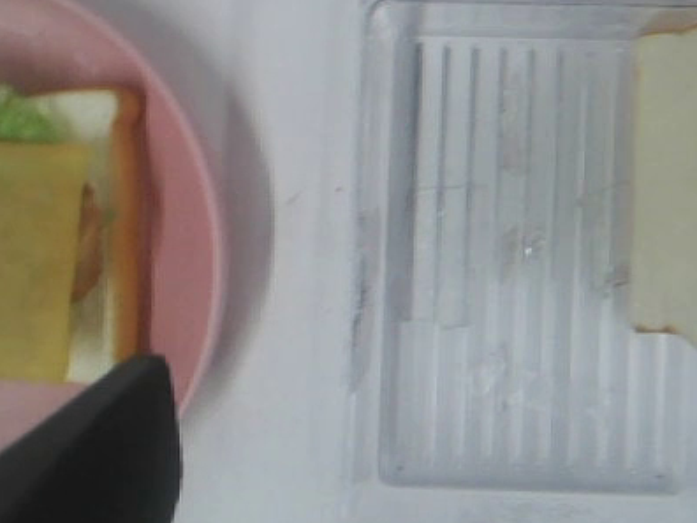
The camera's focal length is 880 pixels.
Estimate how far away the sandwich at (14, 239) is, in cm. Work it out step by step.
Physical size ≈ 9.8 cm
Edges: (14, 92), (14, 377)
Apparent size = 377 - 92 = 285 px
Distance from the camera = focal length × physical size / apparent size = 880 × 9.8 / 285 = 30.3 cm
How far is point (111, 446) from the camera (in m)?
0.100
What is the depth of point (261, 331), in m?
0.344
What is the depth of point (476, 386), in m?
0.339
